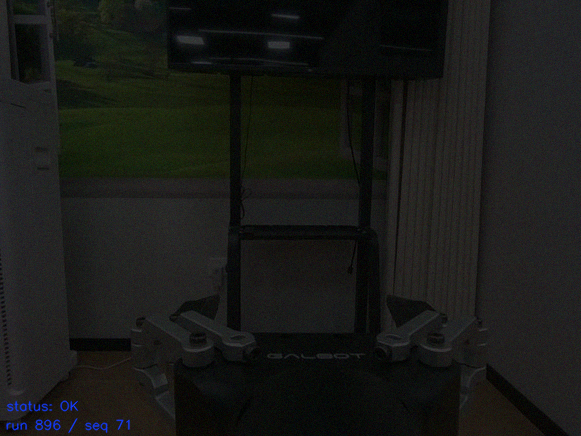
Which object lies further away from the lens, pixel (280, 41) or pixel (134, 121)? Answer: pixel (134, 121)
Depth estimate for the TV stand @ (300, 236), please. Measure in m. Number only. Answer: 1.25
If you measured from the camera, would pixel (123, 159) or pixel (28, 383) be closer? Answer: pixel (28, 383)
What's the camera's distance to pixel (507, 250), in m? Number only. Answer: 1.30
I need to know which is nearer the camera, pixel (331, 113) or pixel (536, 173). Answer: pixel (536, 173)
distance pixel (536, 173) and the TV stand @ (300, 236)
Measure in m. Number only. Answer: 0.81
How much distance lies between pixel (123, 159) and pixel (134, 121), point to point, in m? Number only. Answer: 0.17
